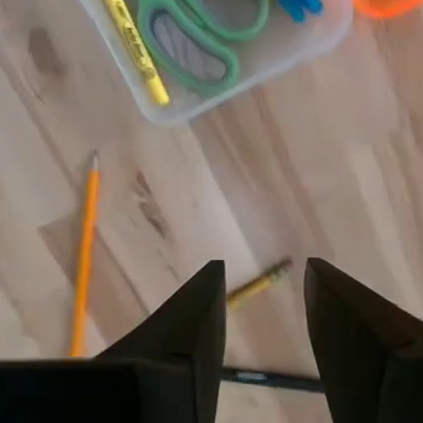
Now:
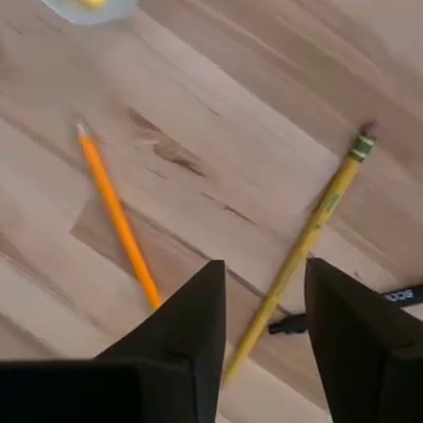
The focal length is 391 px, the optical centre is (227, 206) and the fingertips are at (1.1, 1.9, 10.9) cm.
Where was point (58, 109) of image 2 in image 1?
[84, 142]
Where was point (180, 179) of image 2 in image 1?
[147, 234]
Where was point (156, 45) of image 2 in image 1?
[183, 145]
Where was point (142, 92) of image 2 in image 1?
[152, 164]
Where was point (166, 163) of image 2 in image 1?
[143, 219]
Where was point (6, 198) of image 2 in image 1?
out of view
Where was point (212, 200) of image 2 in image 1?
[162, 258]
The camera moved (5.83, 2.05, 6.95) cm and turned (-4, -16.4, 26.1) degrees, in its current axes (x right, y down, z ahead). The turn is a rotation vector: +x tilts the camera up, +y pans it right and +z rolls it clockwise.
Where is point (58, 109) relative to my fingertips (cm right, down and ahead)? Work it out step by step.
Match in image 1: (84, 142)
Lens distortion: small
Corrected for the turn = (84, 142) rotated by (4, 16.4, -26.1) degrees = (179, 161)
Disparity in x = 179 - 58 = 121 px
Pixels from centre = 179 - 227 = -48 px
Depth = (focal length * move right - pixels from centre * move ahead) / disparity = (391 * 5.83 - (-48) * 6.95) / 121 = (2279.53 - (-333.6)) / 121 = 2613.13 / 121 = 21.6 cm
Right of the camera = (x - centre x) * depth / focal length = (58 - 227) * 21.6 / 391 = -9.3 cm
Down from the camera = (y - centre y) * depth / focal length = (109 - 206) * 21.6 / 391 = -5.4 cm
Offset = (right, down, depth) - fingertips = (-9.3, -5.4, 21.6) - (1.1, 1.9, 10.9) = (-10.4, -7.3, 10.7) cm
Between the fingers? no
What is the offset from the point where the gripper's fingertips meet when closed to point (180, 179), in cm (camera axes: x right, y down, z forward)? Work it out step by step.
Match in image 1: (147, 234)
Lens distortion: small
Corrected for the turn = (147, 234) rotated by (4, 16.4, -26.1) degrees = (270, 214)
Disparity in x = 270 - 180 = 90 px
Pixels from centre = 270 - 227 = 43 px
Depth = (focal length * move right - pixels from centre * move ahead) / disparity = (391 * 5.83 - 43 * 6.95) / 90 = (2279.53 - 298.85) / 90 = 1980.68 / 90 = 22.0 cm
Right of the camera = (x - centre x) * depth / focal length = (180 - 227) * 22.0 / 391 = -2.6 cm
Down from the camera = (y - centre y) * depth / focal length = (179 - 206) * 22.0 / 391 = -1.5 cm
Offset = (right, down, depth) - fingertips = (-2.6, -1.5, 22.0) - (1.1, 1.9, 10.9) = (-3.7, -3.4, 11.1) cm
Between the fingers? no
